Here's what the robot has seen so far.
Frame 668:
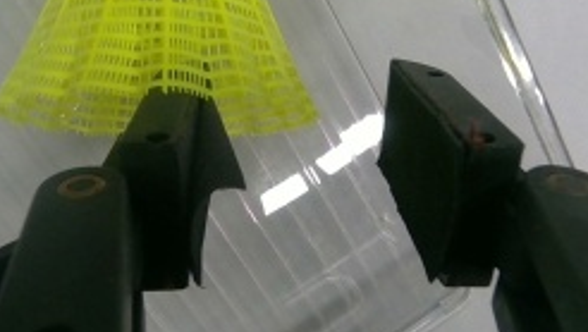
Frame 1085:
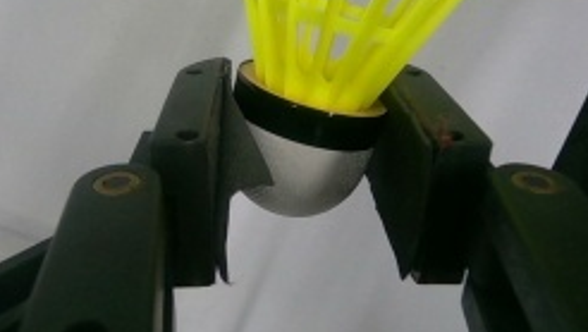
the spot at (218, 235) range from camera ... 8.8 centimetres
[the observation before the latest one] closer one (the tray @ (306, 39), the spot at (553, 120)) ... The tray @ (306, 39)
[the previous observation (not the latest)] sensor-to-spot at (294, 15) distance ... 15.6 centimetres
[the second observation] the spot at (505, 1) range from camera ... 20.6 centimetres
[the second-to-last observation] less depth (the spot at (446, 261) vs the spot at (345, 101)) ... The spot at (446, 261)
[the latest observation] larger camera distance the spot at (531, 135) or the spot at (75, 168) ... The spot at (531, 135)
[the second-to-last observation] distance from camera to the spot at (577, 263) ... 6.5 centimetres
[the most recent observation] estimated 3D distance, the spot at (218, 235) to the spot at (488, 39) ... 15.8 centimetres
